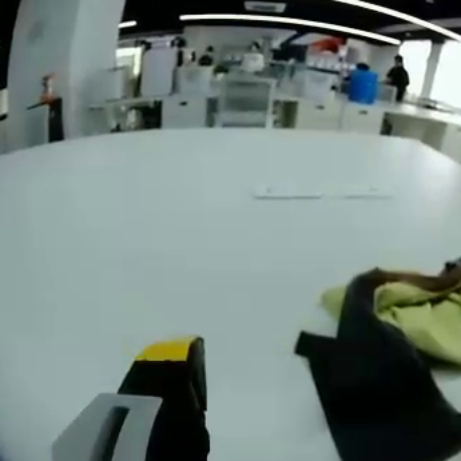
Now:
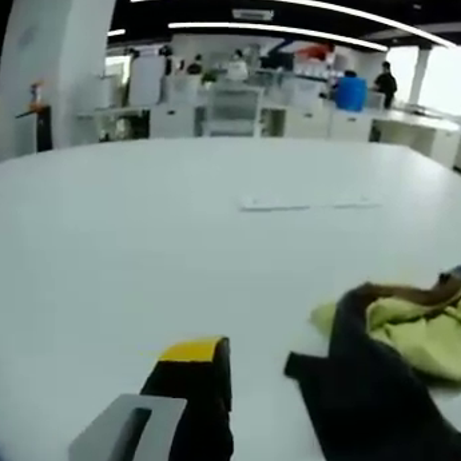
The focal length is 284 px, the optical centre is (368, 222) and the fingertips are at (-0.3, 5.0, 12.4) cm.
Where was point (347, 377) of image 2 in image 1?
[353, 357]
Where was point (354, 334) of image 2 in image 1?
[363, 316]
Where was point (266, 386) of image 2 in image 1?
[276, 364]
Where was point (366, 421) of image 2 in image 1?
[371, 398]
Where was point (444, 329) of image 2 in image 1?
[448, 314]
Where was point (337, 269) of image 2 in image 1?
[346, 256]
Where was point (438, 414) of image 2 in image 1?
[440, 395]
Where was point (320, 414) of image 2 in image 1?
[328, 391]
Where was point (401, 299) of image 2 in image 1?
[408, 284]
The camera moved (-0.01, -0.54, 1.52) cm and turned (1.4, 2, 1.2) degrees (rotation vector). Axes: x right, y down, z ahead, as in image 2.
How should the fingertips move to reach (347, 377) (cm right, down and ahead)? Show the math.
In image 1: (353, 357)
Lens distortion: too large to triangulate
Depth ≈ 20.5 cm
Right of the camera ≈ -1.7 cm
Down from the camera ≈ 12.5 cm
From the fingertips = (right, down, depth) - fingertips = (-1.7, 12.5, 20.5) - (-0.3, 5.0, 12.4) = (-1.4, 7.5, 8.1) cm
Would the fingertips close on that exact spot? no
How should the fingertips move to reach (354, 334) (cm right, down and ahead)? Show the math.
In image 1: (363, 316)
Lens distortion: too large to triangulate
Depth ≈ 23.0 cm
Right of the camera ≈ -1.2 cm
Down from the camera ≈ 9.6 cm
From the fingertips = (right, down, depth) - fingertips = (-1.2, 9.6, 23.0) - (-0.3, 5.0, 12.4) = (-0.9, 4.6, 10.6) cm
Would the fingertips close on that exact spot? no
